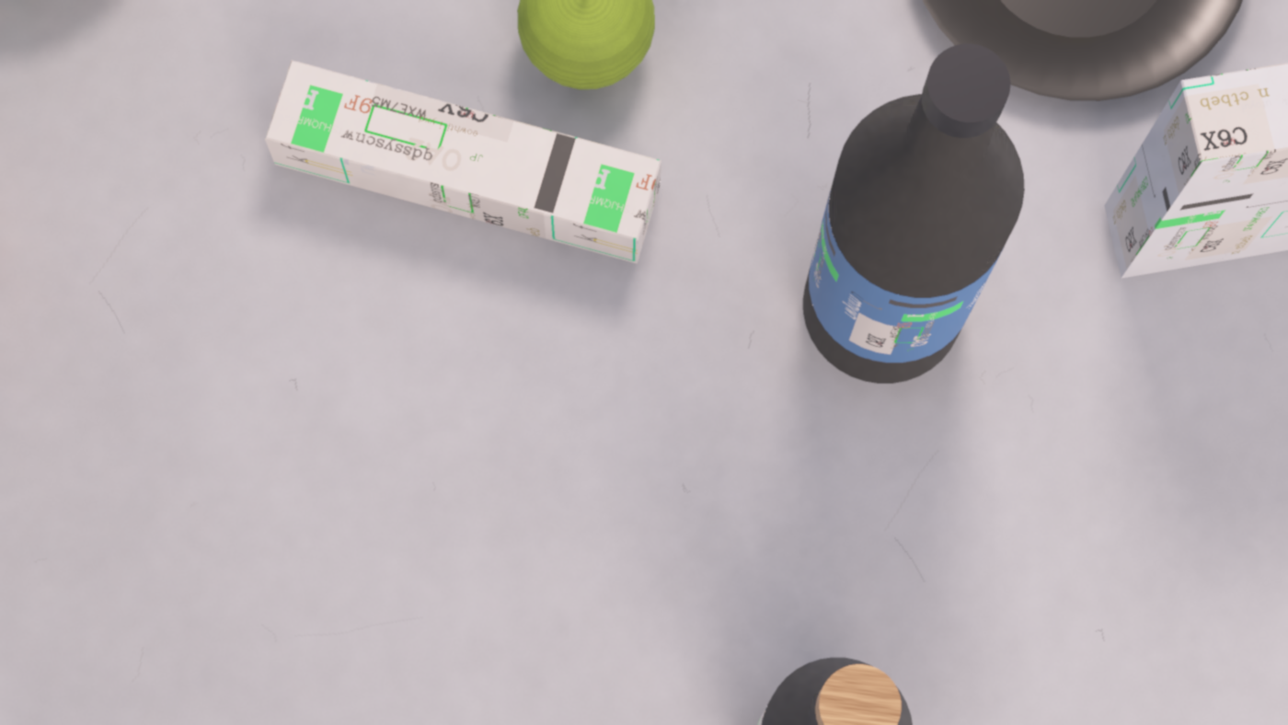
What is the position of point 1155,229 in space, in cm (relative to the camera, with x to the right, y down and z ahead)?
(22.7, -5.9, 114.1)

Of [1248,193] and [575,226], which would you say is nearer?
[1248,193]

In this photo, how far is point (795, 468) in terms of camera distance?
46.98 inches

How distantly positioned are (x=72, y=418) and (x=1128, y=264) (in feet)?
1.630

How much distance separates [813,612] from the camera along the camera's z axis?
3.861 feet

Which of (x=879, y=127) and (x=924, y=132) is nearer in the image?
(x=924, y=132)

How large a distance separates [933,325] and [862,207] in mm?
107

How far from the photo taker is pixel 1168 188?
1.107 meters

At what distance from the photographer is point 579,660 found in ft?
3.840

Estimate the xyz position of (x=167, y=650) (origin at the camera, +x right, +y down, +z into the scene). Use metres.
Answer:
(-0.217, 0.131, 1.169)

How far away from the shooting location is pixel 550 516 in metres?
1.186

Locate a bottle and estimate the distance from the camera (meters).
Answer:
(915, 222), 1.001 meters

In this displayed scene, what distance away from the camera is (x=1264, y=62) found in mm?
1245

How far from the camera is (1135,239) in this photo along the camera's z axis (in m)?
1.177

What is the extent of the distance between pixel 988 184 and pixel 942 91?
8.3 centimetres

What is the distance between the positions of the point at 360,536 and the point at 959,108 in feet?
1.306

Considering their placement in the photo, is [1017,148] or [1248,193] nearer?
[1248,193]

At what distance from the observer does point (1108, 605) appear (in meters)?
1.179
